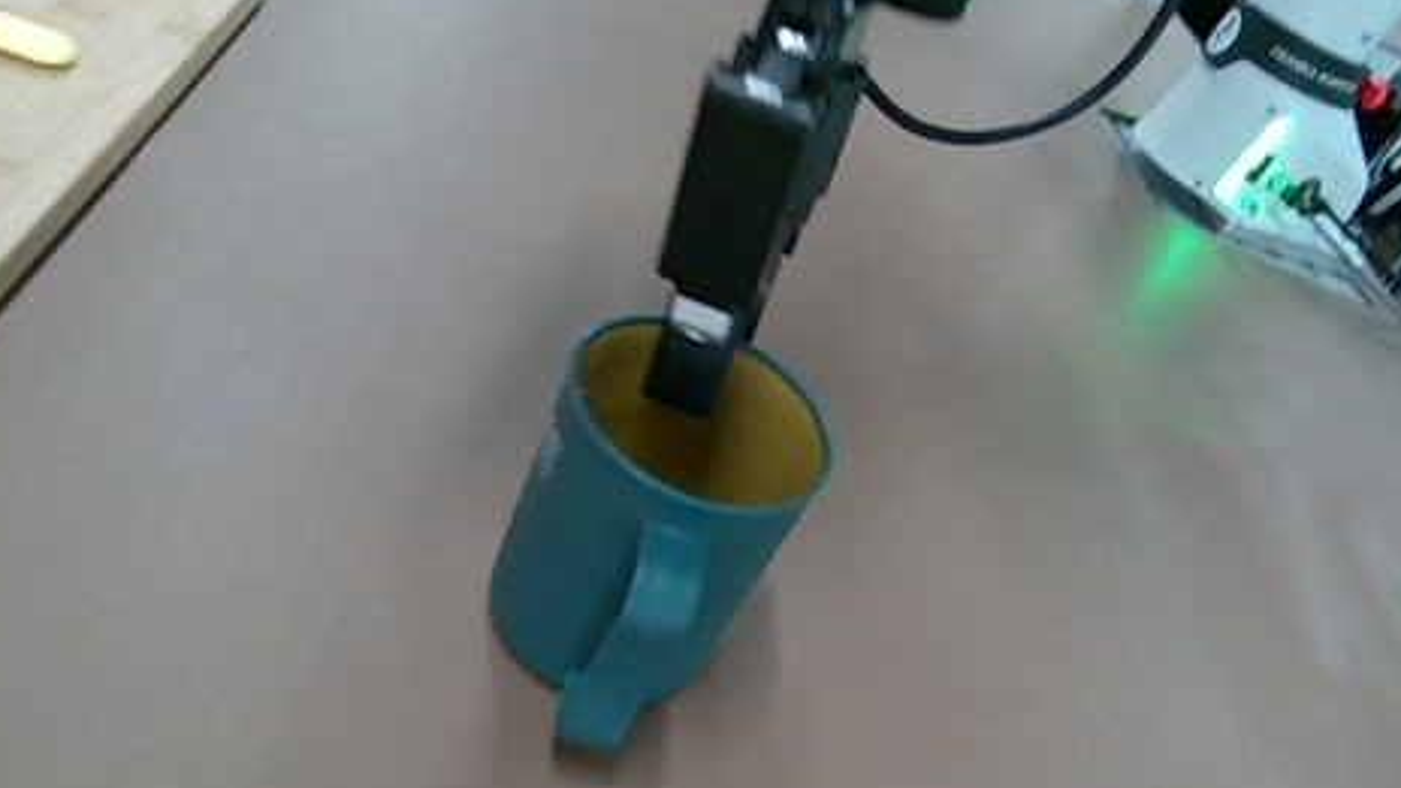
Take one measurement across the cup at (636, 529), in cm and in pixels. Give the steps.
Actual span ≈ 7.0 cm
Edges: (534, 462), (743, 599)
Span in the image = √((743 - 534)² + (599 - 462)²) = 250 px
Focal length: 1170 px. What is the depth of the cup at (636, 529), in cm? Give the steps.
Distance from the camera = focal length · actual span / span in the image = 1170 · 7.0 / 250 = 32.8 cm
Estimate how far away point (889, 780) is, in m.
0.39
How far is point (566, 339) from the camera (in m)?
0.49
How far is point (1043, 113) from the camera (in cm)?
99.2
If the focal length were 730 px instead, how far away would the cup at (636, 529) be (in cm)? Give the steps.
Distance from the camera = focal length · actual span / span in the image = 730 · 7.0 / 250 = 20.4 cm
